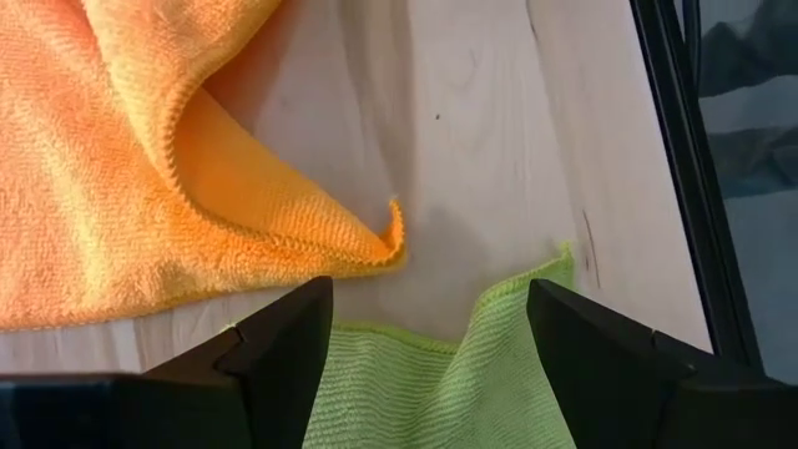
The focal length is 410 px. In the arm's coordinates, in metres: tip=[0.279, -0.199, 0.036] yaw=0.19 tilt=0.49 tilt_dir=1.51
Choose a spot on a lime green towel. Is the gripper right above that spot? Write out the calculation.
Lime green towel: pixel (424, 387)
Spot straight below the gripper: (410, 292)
Error right in the picture ≈ 0.005 m
Error up in the picture ≈ -0.034 m
Picture right, in the arm's axes = (cos(yaw), sin(yaw)) = (cos(0.19), sin(0.19)) = (0.982, 0.189)
Picture up, in the arm's axes = (-sin(yaw), cos(yaw)) = (-0.189, 0.982)
Move = error right × picture right + error up × picture up = 0.005 × (0.982, 0.189) + (-0.034) × (-0.189, 0.982) = (0.011, -0.032) m
New position = tip + move = (0.279, -0.199) + (0.011, -0.032) = (0.290, -0.231) m
Distance to move = √(0.011² + (-0.032)²) = 0.034 m
Lined up (within 0.02 m)? 0.034 ≥ 0.02, so no
